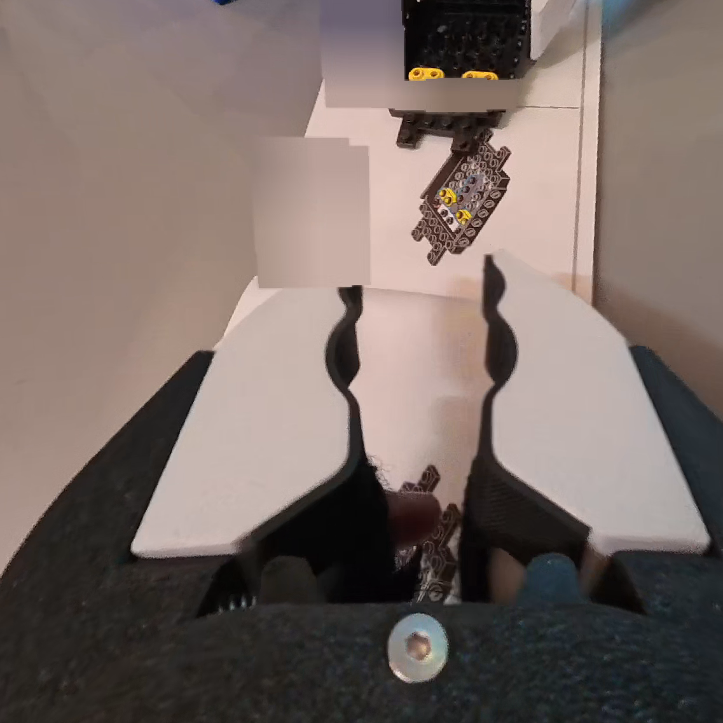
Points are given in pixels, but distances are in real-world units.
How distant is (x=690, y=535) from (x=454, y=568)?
0.342ft

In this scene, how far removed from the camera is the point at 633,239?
0.585ft

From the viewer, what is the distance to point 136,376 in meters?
0.206

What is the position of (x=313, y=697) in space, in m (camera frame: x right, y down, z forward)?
(-0.004, 0.030, 0.052)

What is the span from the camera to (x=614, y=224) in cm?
18.2

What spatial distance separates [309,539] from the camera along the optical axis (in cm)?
7.5

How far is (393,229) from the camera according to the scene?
20.0 centimetres

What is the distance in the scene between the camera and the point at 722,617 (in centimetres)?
5.5

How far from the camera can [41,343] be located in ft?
0.723

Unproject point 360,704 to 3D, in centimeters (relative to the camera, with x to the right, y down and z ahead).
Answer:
(0.1, 3.0, 5.1)

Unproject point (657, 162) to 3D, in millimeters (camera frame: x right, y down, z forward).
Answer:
(121, -81, 185)

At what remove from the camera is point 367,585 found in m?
0.163

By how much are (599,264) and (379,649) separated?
165 millimetres

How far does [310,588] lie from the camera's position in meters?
0.063
